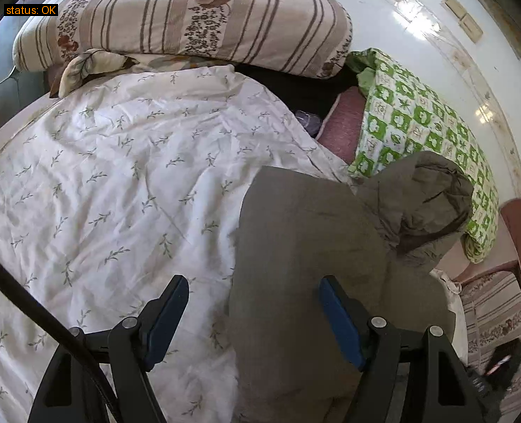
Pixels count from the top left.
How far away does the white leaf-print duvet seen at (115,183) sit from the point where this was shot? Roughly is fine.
20 cm.

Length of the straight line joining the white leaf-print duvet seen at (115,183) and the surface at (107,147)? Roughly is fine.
6 cm.

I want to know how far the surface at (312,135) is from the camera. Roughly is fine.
46 cm.

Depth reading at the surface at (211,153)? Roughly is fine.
30 cm.

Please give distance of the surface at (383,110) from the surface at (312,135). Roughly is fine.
18 cm.

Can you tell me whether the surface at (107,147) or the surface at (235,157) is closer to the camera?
The surface at (107,147).

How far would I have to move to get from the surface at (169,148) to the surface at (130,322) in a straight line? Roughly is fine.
25 cm.

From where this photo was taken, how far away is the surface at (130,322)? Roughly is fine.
6 cm.

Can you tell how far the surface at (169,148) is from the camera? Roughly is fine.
27 cm.

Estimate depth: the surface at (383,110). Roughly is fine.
33 cm.

